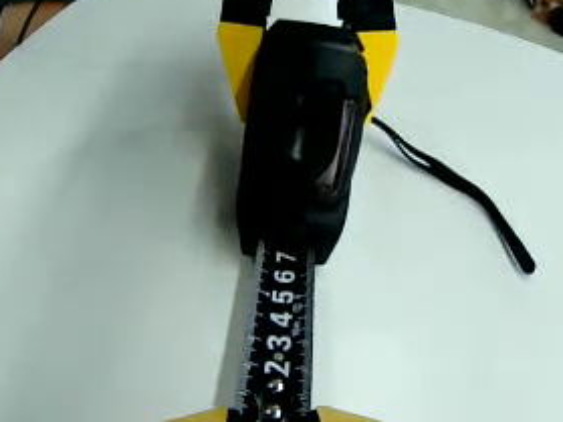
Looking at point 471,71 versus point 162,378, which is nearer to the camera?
point 162,378

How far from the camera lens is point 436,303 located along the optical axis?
0.609 ft

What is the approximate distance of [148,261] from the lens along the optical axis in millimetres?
183

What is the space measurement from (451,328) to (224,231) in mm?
114

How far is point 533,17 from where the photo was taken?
3.72m

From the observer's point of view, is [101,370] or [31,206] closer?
[101,370]

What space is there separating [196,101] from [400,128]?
0.14 metres

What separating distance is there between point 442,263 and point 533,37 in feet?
13.03

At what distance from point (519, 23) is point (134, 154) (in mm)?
4303

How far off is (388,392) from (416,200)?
11.6cm

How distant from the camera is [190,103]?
272 millimetres

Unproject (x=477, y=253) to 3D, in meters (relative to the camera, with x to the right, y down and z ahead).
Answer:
(0.104, 0.023, 0.210)

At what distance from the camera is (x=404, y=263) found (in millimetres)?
200

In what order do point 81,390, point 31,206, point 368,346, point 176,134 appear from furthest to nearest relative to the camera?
point 176,134, point 31,206, point 368,346, point 81,390

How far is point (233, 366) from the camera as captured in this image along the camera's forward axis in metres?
0.15

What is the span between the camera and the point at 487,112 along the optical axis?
1.060 feet

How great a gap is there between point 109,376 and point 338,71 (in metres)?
0.15

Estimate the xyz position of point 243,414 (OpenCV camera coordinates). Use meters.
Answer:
(-0.011, 0.060, 0.115)

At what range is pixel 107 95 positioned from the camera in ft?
0.89

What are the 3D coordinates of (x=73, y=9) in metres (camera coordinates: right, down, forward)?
(-0.224, -0.218, 0.384)

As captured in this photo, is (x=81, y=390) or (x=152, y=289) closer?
(x=81, y=390)

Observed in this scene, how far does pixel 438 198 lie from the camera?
0.778 ft

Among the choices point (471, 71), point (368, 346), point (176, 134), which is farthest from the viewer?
point (471, 71)
